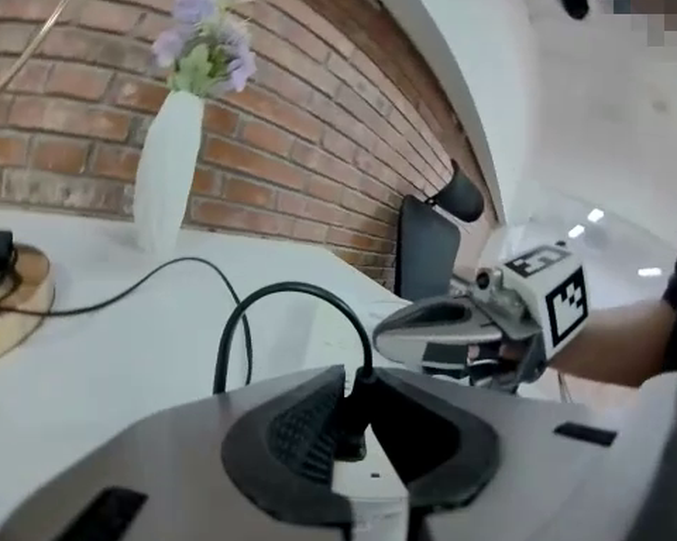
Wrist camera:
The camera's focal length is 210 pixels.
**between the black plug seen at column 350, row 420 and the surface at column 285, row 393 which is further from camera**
The black plug seen at column 350, row 420.

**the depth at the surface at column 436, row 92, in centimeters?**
60.6 centimeters.

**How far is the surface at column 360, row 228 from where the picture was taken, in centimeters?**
69.2 centimeters.

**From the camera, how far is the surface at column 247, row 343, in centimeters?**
18.9 centimeters.

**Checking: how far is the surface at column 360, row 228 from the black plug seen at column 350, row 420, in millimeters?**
632 millimeters.

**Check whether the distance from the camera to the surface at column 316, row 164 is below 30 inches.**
Yep.

